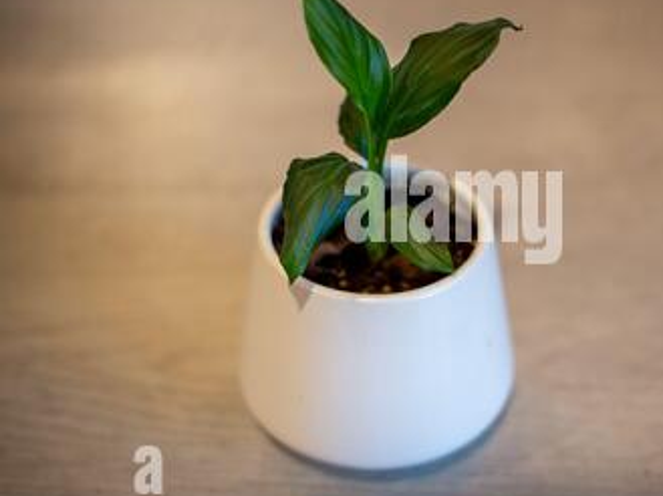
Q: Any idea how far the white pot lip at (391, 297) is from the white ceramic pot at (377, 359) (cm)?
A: 3.0 cm
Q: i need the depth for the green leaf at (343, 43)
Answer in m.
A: 0.744 m
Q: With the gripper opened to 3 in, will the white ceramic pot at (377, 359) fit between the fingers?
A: Nope
